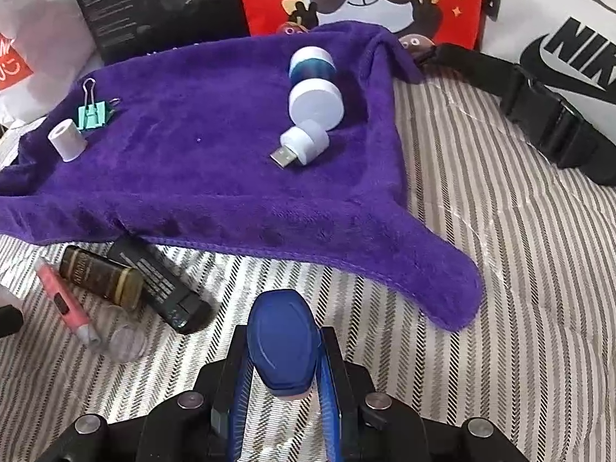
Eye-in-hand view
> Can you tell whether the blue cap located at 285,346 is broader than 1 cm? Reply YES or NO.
YES
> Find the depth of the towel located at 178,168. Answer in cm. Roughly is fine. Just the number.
22
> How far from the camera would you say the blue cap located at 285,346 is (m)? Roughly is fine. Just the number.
0.10
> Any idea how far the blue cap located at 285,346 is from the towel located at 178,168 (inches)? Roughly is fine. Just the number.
7
